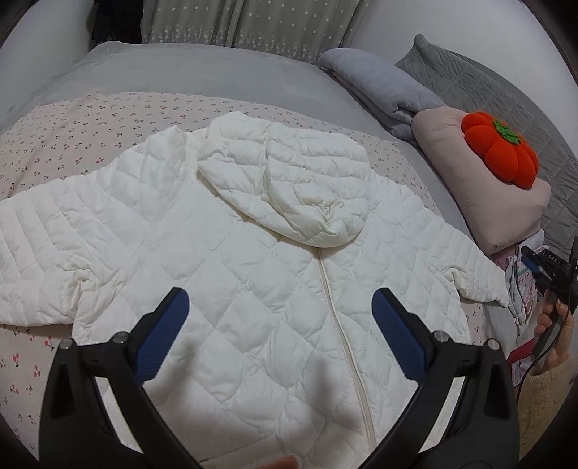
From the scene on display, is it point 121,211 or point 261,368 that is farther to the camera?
point 121,211

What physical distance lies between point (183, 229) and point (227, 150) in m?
0.12

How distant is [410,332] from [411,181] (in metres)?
0.53

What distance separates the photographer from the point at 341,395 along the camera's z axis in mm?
153

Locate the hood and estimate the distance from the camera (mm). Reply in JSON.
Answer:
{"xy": [296, 187], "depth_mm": 253}

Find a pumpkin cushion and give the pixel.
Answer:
[500,154]

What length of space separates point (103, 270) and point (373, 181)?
425 millimetres

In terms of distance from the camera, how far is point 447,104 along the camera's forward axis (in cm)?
90.0

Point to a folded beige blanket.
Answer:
[469,201]

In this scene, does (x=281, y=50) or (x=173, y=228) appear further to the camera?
(x=281, y=50)

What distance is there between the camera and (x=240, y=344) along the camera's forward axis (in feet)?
0.56

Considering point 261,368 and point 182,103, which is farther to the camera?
point 182,103

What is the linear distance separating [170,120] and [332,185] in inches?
12.36

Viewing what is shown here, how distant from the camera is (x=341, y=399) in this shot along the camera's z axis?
0.15 metres

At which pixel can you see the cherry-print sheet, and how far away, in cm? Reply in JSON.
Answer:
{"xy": [108, 119], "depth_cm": 30.3}

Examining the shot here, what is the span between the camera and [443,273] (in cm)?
30.3

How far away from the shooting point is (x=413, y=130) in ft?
2.19

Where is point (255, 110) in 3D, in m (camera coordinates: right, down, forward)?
(-0.050, -0.272, 0.450)

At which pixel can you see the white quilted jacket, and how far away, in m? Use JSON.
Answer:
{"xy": [231, 274], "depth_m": 0.204}

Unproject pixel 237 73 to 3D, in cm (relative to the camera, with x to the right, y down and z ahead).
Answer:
(-13.9, -55.0, 62.6)

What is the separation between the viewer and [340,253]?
0.26 m

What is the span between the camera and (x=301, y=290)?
8.44 inches
